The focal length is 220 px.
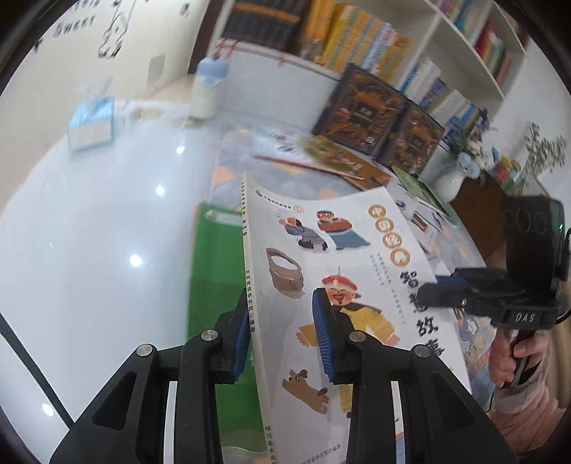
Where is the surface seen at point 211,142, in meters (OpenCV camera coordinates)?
(-0.129, -0.171, 0.353)

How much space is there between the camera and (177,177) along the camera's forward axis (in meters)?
0.27

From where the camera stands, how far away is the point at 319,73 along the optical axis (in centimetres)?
43.4

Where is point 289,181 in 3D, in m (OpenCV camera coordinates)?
(0.010, -0.088, 0.339)

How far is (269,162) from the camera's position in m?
0.36

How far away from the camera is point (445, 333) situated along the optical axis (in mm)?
125

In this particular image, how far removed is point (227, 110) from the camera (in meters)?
0.49

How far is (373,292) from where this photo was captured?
6.10 inches

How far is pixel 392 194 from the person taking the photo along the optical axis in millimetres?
446

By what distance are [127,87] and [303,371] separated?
2.45 m

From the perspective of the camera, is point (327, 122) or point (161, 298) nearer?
point (161, 298)

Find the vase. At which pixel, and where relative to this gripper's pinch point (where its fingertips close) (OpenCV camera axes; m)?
[448,184], offset (0.623, -0.237, 0.507)

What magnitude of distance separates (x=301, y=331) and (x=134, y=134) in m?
0.42

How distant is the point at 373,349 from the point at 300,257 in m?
0.10

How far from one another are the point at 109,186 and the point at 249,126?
340mm

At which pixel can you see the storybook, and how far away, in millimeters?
[343,271], 167 millimeters

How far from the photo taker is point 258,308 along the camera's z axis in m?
0.10

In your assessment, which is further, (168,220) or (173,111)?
(173,111)

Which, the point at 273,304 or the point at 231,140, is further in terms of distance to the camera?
the point at 231,140
